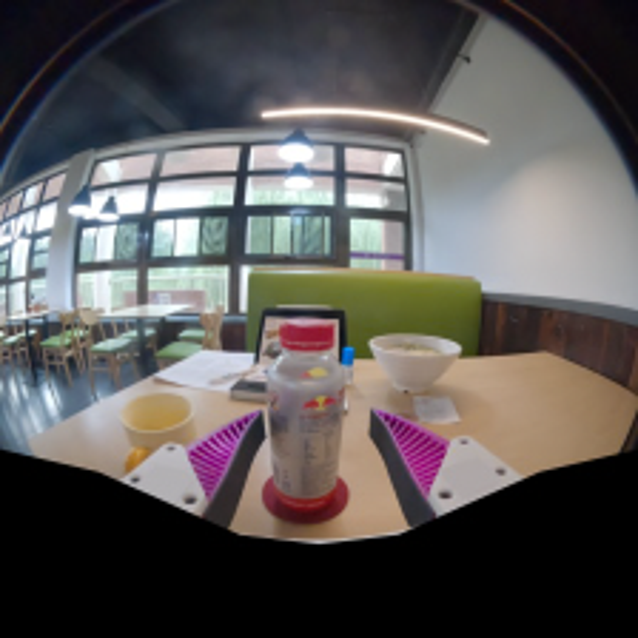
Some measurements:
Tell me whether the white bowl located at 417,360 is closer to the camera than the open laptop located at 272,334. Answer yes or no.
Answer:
Yes
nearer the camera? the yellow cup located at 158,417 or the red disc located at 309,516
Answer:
The red disc
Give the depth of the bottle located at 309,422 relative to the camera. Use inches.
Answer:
Approximately 5.4 in
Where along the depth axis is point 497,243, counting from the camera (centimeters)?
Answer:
Approximately 130.6 cm
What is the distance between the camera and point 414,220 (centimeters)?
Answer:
Approximately 288.6 cm
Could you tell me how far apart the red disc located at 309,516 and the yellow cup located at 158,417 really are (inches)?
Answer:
Approximately 8.2 in
